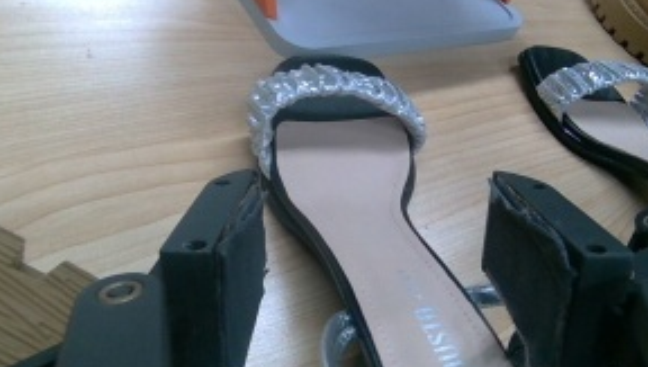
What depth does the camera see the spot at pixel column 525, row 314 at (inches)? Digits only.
3.6

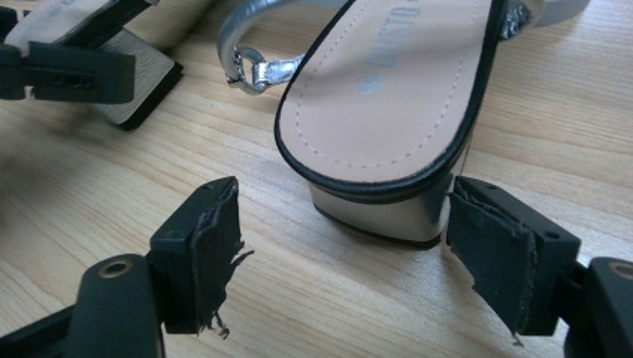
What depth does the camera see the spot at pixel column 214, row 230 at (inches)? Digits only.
2.9

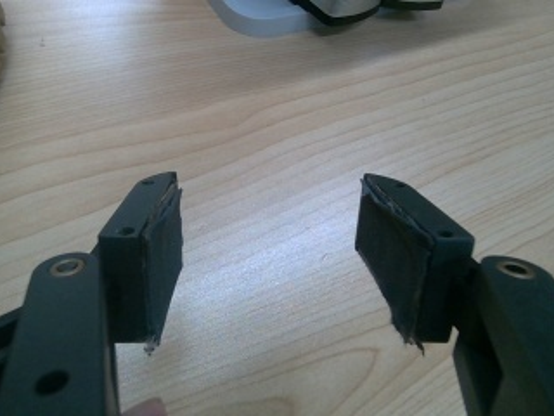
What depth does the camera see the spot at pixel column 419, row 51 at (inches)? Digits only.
10.4

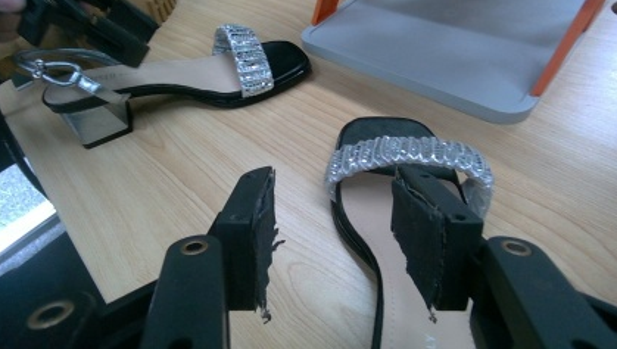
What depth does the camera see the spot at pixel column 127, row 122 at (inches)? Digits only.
12.3

